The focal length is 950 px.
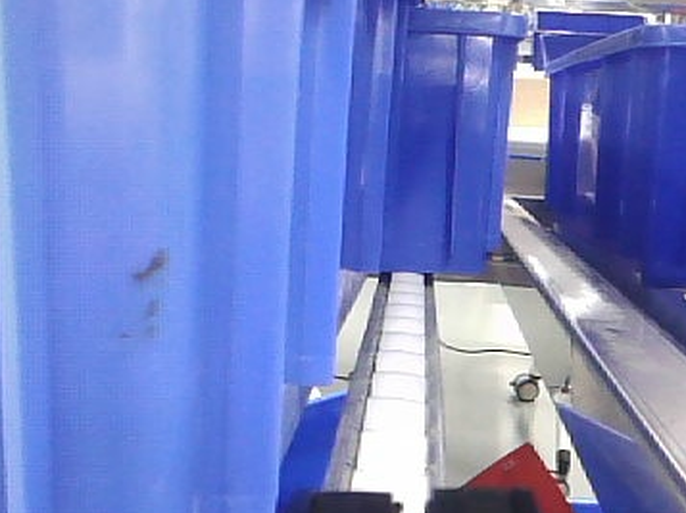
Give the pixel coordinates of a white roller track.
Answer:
(400,383)

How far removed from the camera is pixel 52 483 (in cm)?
17.5

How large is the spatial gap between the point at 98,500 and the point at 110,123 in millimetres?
70

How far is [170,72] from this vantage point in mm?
172

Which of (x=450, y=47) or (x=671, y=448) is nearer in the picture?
(x=671, y=448)

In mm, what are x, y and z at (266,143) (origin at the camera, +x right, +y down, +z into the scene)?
(-17, -25, 211)

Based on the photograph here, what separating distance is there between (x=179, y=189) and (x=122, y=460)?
0.052 metres

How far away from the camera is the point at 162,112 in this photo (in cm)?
17.5

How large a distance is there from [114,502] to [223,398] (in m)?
0.032

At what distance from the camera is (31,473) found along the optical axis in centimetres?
17.8

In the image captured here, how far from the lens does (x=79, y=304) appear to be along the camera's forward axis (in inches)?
6.81

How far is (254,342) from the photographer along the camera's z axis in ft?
0.712

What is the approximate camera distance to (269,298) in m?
0.218

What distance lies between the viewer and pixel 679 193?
0.596 metres

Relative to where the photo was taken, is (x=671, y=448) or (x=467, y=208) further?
(x=467, y=208)

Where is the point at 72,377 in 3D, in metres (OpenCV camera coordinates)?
(-0.048, 0.022, 0.173)

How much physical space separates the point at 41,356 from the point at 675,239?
1.667 ft

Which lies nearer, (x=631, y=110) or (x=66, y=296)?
(x=66, y=296)
